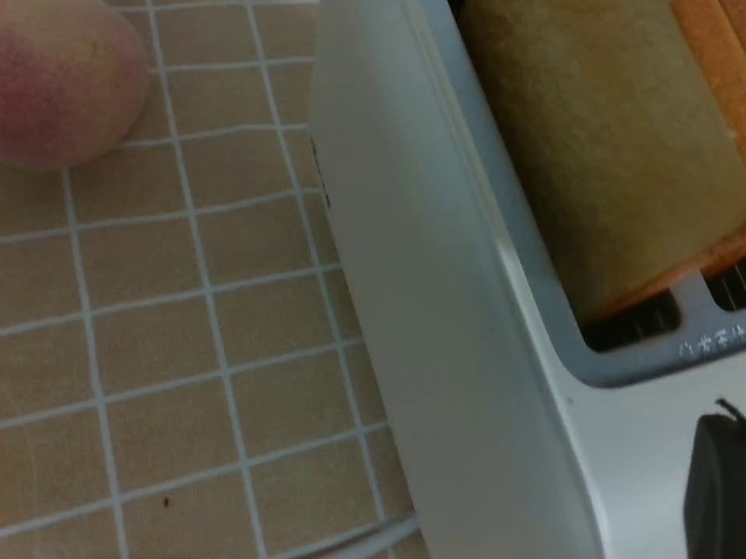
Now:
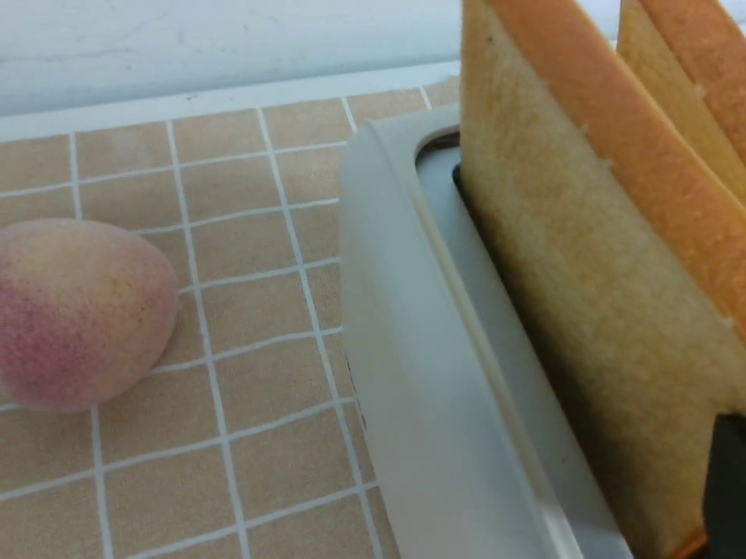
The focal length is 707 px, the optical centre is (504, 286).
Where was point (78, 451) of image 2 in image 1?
[52, 209]
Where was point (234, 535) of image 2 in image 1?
[202, 297]
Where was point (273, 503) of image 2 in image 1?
[238, 273]
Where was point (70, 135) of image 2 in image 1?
out of view
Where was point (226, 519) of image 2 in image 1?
[193, 283]
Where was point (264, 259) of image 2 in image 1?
[228, 51]
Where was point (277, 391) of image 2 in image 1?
[241, 176]
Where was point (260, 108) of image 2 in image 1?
out of view
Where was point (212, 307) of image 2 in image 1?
[177, 91]
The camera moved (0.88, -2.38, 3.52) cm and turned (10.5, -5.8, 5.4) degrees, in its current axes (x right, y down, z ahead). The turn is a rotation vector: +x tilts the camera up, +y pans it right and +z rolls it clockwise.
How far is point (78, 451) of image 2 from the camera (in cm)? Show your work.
In image 1: (52, 209)
Lens distortion: small
Without the rotation = (52, 209) rotated by (-10.5, 5.8, -5.4) degrees = (147, 377)
Disparity in y = 377 - 451 = -74 px
Pixels from centre = 377 - 286 = 91 px
Depth = (focal length * move down - pixels from centre * move ahead) / disparity = (707 * (-2.38) - 91 * 3.52) / (-74) = (-1682.66 - 320.32) / (-74) = -2002.98 / (-74) = 27.1 cm
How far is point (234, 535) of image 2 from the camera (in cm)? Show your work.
In image 1: (202, 297)
Lens distortion: small
Without the rotation = (202, 297) rotated by (-10.5, 5.8, -5.4) degrees = (286, 450)
Disparity in y = 450 - 535 = -85 px
Pixels from centre = 450 - 286 = 164 px
Depth = (focal length * move down - pixels from centre * move ahead) / disparity = (707 * (-2.38) - 164 * 3.52) / (-85) = (-1682.66 - 577.28) / (-85) = -2259.94 / (-85) = 26.6 cm
